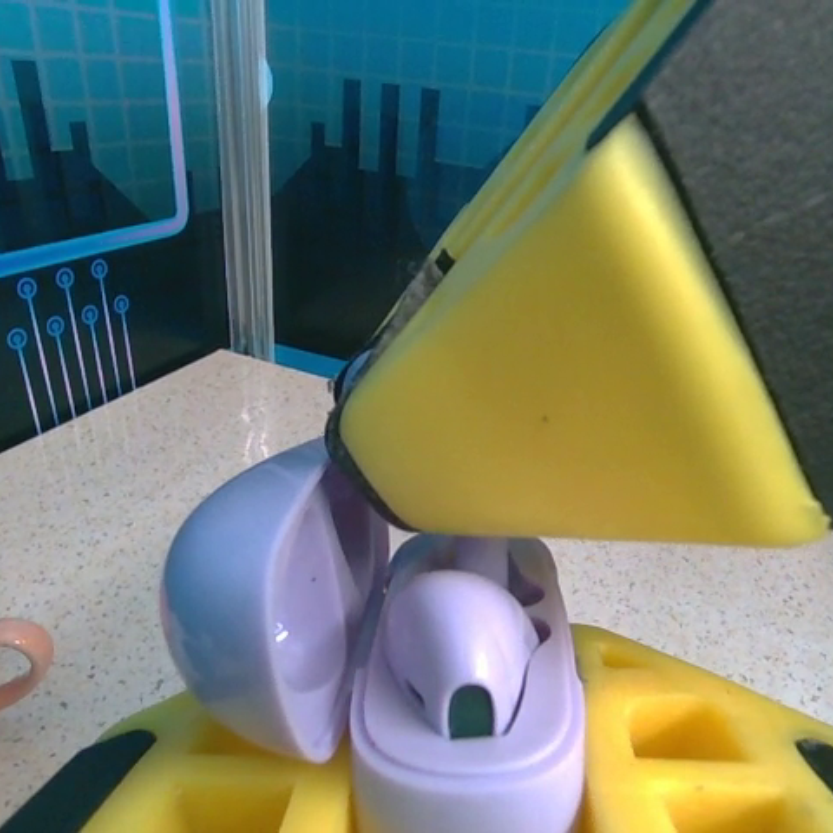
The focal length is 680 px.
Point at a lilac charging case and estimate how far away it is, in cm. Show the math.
Position in the image: (446, 764)
Endpoints: (167, 559), (584, 746)
Span in the image = sqrt((584 - 167)**2 + (746 - 559)**2) = 457 px
Physical span ~ 3.7 cm
Distance from the camera = focal length * physical span / span in the image = 680 * 3.7 / 457 = 5.5 cm
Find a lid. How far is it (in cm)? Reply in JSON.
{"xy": [255, 599], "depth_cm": 5.1}
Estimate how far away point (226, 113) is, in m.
0.705
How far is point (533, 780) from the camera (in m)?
0.050
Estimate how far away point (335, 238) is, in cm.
75.0
